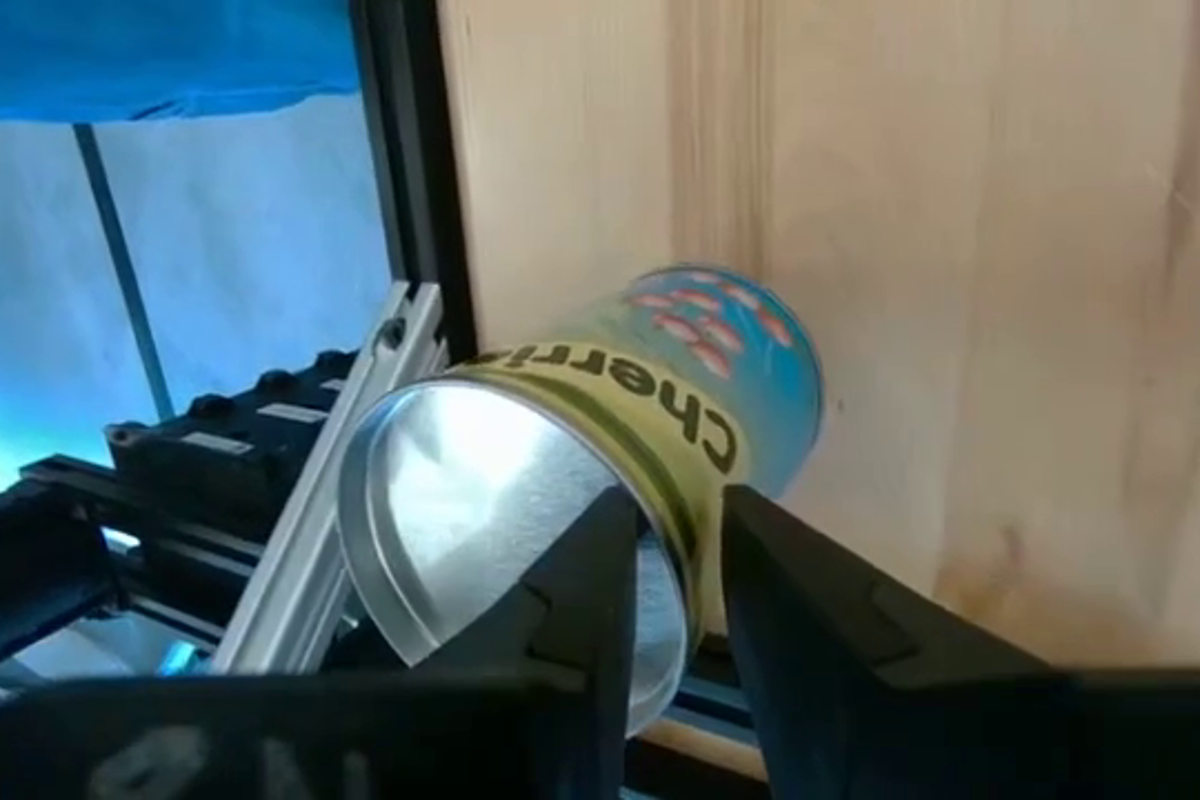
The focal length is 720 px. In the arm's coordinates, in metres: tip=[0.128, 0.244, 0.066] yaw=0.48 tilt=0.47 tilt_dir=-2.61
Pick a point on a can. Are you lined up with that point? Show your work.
Can: pixel (656, 401)
Going straight down, the gripper lands at: (690, 517)
Offset right in the picture ≈ -0.010 m
Offset up in the picture ≈ 0.014 m
Picture right, in the arm's axes = (cos(yaw), sin(yaw)) = (cos(0.48), sin(0.48)) = (0.887, 0.462)
Picture up, in the arm's axes = (-sin(yaw), cos(yaw)) = (-0.462, 0.887)
Move = offset right * picture right + offset up * picture up = -0.010 * (0.887, 0.462) + 0.014 * (-0.462, 0.887) = (-0.015, 0.008) m
Target = tip + move = (0.128, 0.244) + (-0.015, 0.008) = (0.113, 0.252) m
Distance to move = sqrt((-0.015)^2 + 0.008^2) = 0.017 m
Lined up (within 0.02 m)? 0.017 < 0.02, so yes
